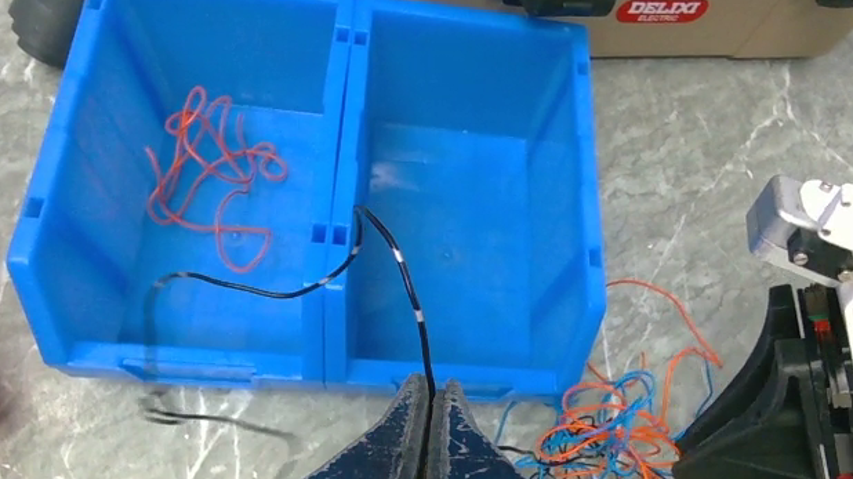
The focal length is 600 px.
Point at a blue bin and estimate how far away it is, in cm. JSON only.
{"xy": [250, 43], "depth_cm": 39.8}
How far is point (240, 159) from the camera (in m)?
0.441
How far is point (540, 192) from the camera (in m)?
0.440
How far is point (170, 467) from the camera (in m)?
0.369
